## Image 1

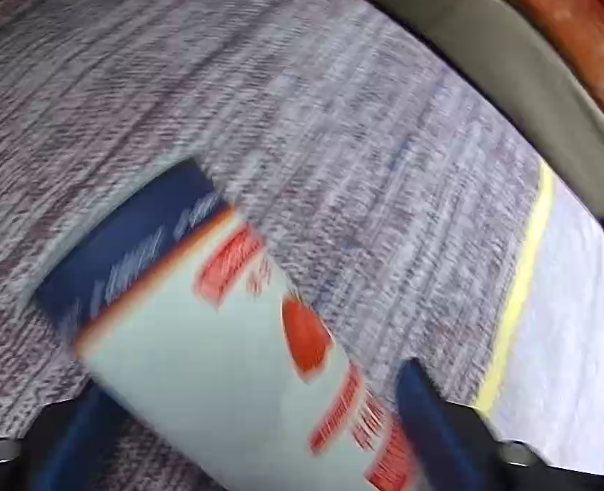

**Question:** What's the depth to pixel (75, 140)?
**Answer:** 14.5 cm from the camera.

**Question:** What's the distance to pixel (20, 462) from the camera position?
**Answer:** I'd estimate 6.1 cm.

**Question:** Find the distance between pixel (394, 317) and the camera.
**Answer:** Looks like 17.7 cm.

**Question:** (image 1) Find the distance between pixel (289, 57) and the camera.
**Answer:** 19.6 cm from the camera.

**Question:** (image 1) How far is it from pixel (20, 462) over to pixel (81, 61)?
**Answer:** Best guess: 15.4 cm.

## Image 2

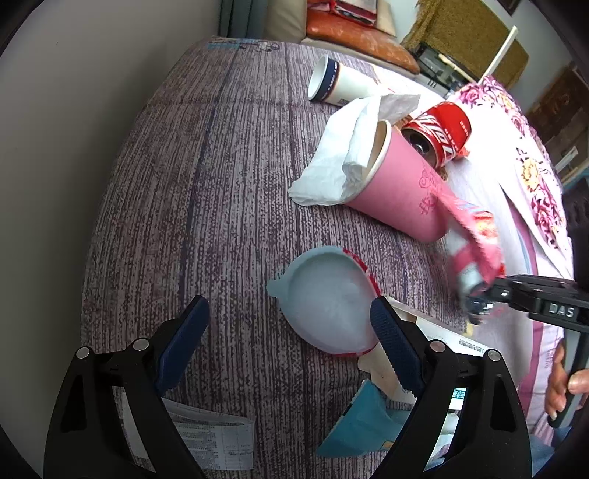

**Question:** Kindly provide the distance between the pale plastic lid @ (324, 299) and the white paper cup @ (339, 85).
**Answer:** Approximately 20.3 cm.

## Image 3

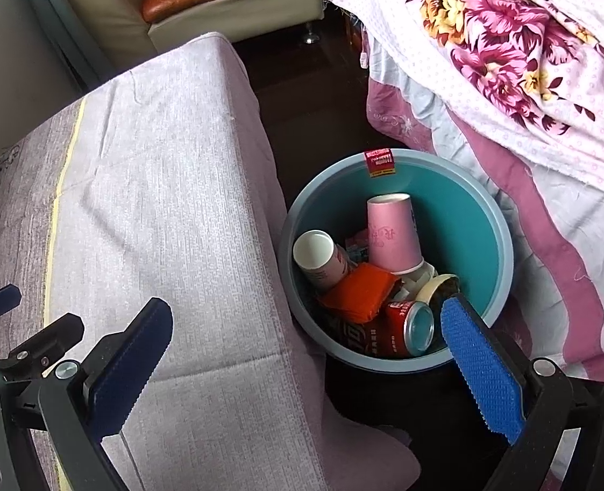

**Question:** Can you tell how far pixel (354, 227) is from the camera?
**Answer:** Maybe 43.7 cm.

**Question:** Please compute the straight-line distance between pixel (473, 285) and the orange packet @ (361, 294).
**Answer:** My estimate is 15.3 cm.

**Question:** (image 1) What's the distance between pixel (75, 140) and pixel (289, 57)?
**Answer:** 10.6 cm or so.

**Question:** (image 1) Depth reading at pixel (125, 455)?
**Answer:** It's roughly 12.1 cm from the lens.

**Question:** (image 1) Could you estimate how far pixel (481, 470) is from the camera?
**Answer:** Estimated at 7.4 cm.

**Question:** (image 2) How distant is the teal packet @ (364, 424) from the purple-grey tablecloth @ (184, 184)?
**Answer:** Just about 20.7 cm.

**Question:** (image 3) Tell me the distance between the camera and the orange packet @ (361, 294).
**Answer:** It's about 32.7 cm away.

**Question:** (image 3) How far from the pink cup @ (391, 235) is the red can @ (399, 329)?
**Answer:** About 11.5 cm apart.

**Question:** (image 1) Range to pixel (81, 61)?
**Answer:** Somewhere near 15.4 cm.

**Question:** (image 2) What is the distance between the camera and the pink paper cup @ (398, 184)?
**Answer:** 12.6 cm.

